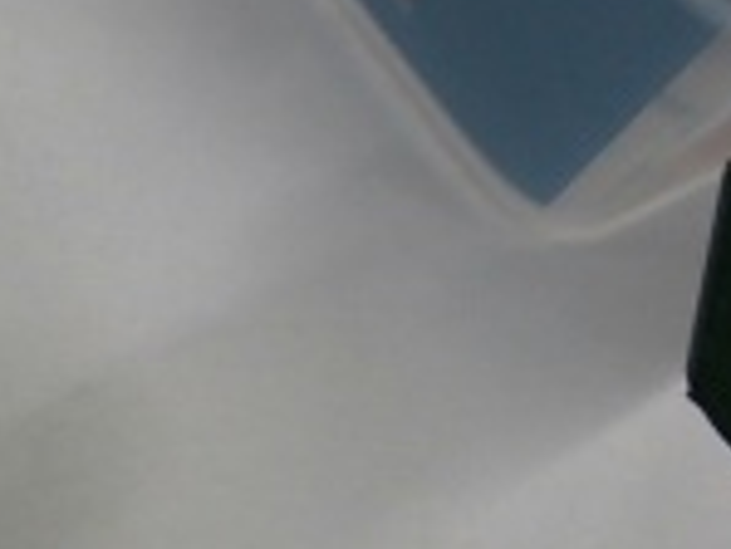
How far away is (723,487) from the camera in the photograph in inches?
6.79

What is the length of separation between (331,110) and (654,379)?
6.8cm

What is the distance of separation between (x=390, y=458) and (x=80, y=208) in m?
0.06

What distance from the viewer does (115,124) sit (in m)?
0.16

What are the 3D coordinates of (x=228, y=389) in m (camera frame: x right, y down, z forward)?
(-0.019, 0.016, 0.147)

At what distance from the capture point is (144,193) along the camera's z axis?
0.516ft

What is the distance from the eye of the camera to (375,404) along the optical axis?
155 millimetres

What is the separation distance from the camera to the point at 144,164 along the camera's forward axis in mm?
159

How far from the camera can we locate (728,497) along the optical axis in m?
0.17

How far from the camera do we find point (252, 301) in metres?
0.16

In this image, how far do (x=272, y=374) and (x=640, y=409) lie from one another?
61mm

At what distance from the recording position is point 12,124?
153mm

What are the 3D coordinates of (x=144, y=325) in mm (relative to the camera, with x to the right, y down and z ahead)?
(-31, 7, 146)

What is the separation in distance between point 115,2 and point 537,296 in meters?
0.08

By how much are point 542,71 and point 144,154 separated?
0.201 feet

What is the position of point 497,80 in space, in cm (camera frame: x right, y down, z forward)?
(2.0, -3.1, 17.0)

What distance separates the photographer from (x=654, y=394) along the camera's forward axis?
0.18 meters
